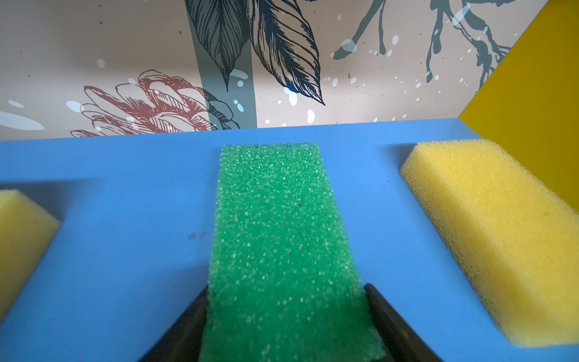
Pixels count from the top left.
<question>What is the fingertip distance to the wavy dark-green-on-yellow sponge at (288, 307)? Tell me briefly.</question>
<answer>It measures 1.6 centimeters.</answer>
